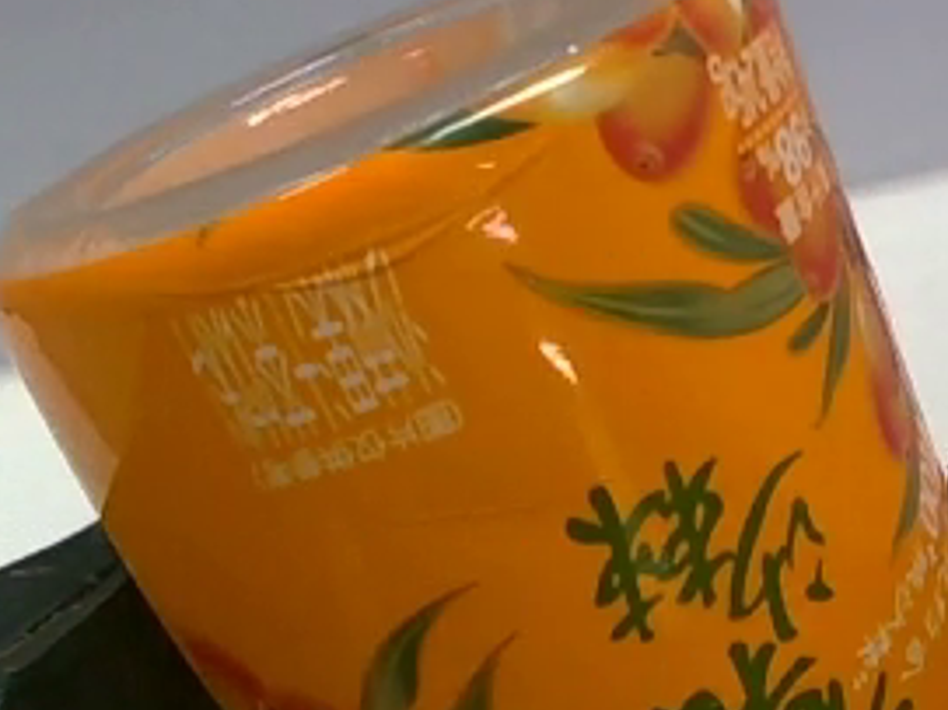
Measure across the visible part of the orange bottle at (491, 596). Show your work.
True span ≈ 5.5 cm
Endpoints: (229, 709), (917, 414)
Span in pixels = √((917 - 229)² + (709 - 414)²) = 749 px
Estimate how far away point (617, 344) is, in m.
0.084
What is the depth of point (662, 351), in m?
0.085
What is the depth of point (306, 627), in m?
0.087
